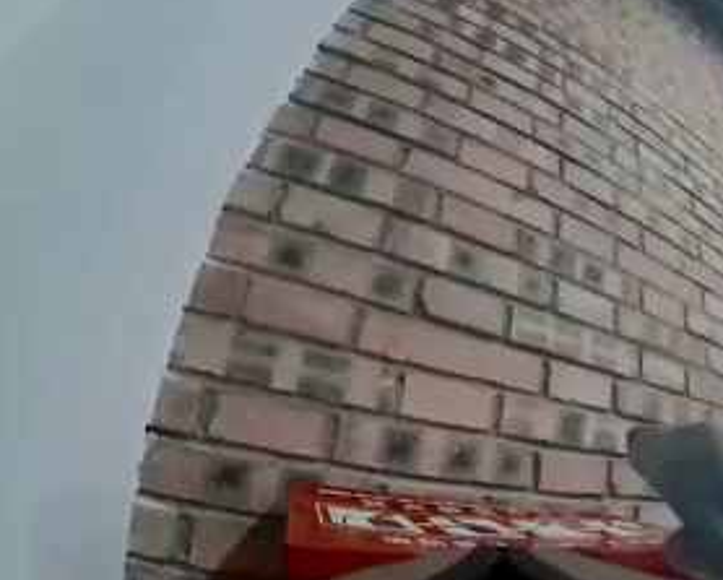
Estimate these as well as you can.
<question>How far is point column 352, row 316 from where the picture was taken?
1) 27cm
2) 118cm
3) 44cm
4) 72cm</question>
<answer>3</answer>
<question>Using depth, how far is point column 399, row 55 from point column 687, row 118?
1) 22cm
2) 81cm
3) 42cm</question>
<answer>2</answer>
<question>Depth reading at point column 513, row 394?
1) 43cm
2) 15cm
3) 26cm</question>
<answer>1</answer>
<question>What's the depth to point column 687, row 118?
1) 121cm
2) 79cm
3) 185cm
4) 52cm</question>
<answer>2</answer>
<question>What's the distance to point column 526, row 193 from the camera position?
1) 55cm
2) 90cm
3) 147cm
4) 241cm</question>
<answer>1</answer>
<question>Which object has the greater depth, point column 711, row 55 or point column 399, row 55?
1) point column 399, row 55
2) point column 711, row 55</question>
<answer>2</answer>
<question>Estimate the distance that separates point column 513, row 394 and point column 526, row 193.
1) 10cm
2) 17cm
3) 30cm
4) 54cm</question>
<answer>3</answer>
